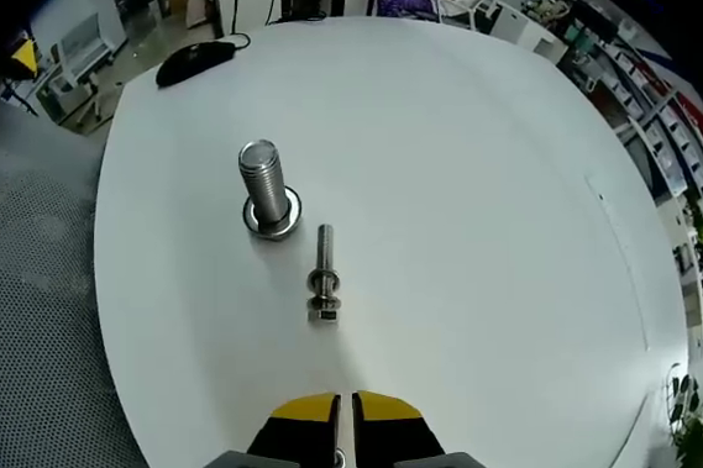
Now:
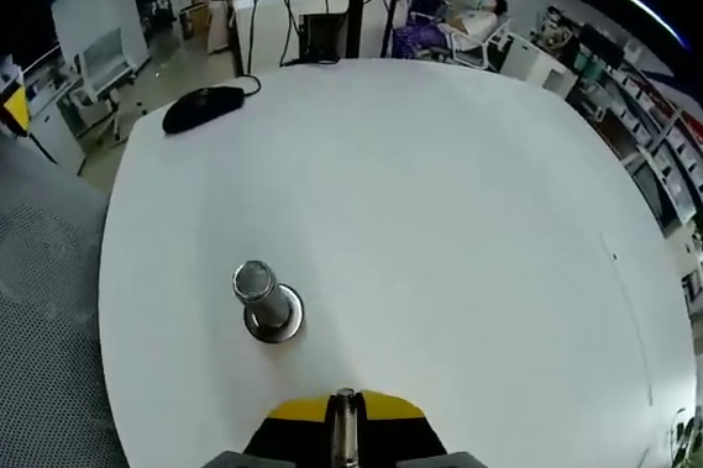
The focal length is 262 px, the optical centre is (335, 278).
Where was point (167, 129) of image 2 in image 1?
[160, 82]
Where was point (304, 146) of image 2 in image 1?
[296, 84]
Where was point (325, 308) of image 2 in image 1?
[322, 211]
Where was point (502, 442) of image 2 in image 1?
[509, 355]
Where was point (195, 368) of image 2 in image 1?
[191, 281]
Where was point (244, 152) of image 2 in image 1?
[237, 92]
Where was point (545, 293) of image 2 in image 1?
[534, 215]
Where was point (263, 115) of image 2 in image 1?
[254, 66]
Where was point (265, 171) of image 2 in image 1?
[259, 105]
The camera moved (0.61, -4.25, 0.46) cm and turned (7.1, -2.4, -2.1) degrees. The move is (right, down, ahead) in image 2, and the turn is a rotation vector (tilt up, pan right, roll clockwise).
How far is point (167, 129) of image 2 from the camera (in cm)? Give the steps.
In image 1: (160, 82)
Lens distortion: too large to triangulate
Depth: about 23.7 cm
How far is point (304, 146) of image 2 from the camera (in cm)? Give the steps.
In image 1: (296, 84)
Lens distortion: too large to triangulate
Depth: about 23.0 cm
